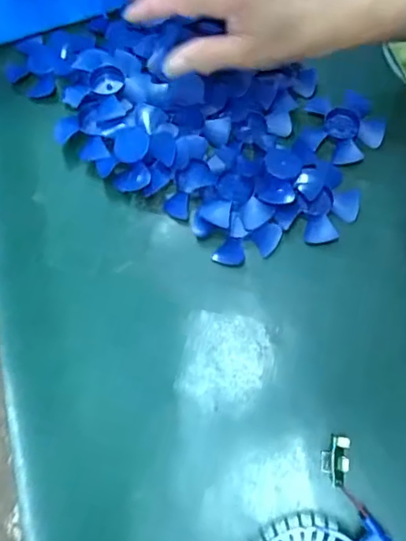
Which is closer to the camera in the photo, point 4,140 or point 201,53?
point 201,53

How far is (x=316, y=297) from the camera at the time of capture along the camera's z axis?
1.359 ft

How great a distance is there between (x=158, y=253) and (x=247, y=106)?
15.3cm

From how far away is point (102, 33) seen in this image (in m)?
0.489

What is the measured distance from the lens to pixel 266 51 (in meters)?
0.357

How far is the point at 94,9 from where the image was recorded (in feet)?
1.591

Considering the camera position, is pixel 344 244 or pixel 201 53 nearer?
pixel 201 53

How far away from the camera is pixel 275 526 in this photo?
37.4cm

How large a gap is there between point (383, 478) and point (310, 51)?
1.040 feet

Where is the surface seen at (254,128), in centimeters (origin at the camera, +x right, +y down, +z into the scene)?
(4.6, -12.8, 43.8)

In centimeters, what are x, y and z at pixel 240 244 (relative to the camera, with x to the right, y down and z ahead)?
(3.3, -2.4, 41.9)

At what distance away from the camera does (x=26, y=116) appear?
0.482 metres

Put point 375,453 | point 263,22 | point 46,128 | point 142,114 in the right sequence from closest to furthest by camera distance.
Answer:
1. point 263,22
2. point 375,453
3. point 142,114
4. point 46,128

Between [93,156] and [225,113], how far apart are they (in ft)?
0.399

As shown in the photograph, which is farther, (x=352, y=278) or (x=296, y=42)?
(x=352, y=278)

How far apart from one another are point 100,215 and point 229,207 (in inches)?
4.52

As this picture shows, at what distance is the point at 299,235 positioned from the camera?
415mm

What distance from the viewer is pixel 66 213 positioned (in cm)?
44.2

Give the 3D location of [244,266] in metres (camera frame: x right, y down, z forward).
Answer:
(0.036, -0.006, 0.420)

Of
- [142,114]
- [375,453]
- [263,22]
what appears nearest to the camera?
[263,22]

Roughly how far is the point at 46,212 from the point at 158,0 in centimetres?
19.9

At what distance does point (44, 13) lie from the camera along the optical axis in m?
0.475

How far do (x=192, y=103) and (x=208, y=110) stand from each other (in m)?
0.018
